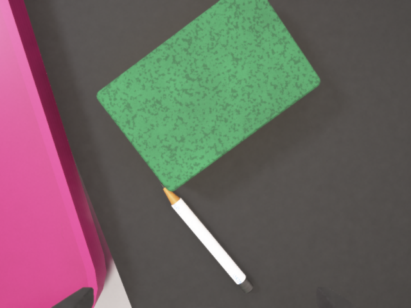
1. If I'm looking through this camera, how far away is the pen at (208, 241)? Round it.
Approximately 9 inches
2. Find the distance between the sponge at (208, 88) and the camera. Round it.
Approximately 8 inches
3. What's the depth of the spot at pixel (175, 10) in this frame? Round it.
Approximately 9 inches
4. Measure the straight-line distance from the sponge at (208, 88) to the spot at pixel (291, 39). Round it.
Approximately 2 inches
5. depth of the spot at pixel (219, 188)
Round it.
Approximately 9 inches
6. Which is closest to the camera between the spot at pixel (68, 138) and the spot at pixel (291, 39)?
The spot at pixel (291, 39)
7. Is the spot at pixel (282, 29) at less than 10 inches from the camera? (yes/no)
Yes
